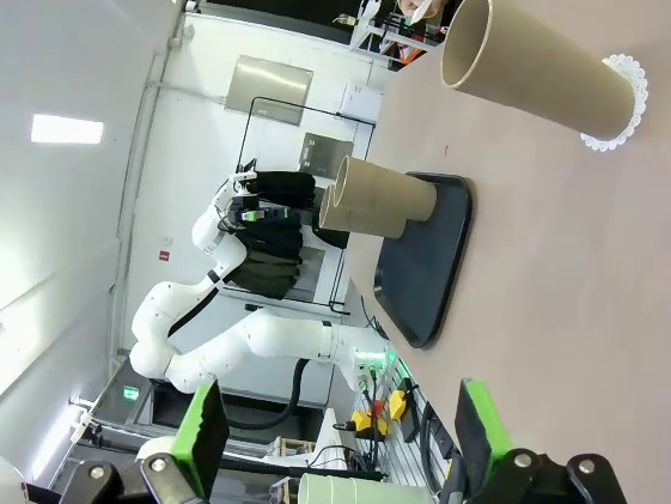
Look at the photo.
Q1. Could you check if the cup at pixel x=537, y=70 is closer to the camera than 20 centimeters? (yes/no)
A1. No.

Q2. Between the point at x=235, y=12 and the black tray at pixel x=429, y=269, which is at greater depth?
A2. The point at x=235, y=12.

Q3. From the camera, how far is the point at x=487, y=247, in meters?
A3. Roughly 0.516 meters.

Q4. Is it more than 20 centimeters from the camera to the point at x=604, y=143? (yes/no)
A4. Yes.

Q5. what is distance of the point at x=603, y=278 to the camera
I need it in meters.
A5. Roughly 0.313 meters.

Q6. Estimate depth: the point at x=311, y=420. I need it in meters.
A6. Roughly 4.844 meters.

